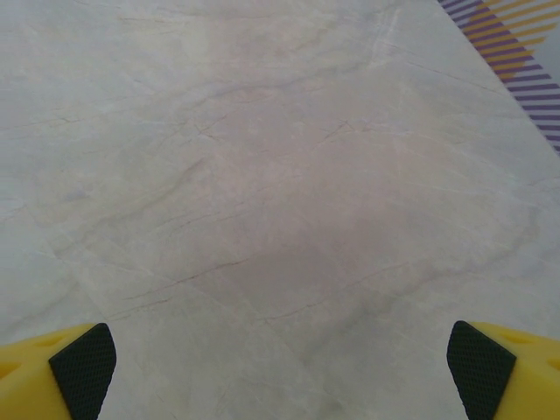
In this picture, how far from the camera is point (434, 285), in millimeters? Maybe 185 millimeters.
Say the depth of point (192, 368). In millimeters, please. That's 158 millimeters.
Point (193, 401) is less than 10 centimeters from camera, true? no
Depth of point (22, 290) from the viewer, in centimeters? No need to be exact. Roughly 17 centimeters from the viewpoint.
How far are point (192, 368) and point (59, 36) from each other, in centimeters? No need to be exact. I'd say 26 centimeters.
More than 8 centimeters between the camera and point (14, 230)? yes
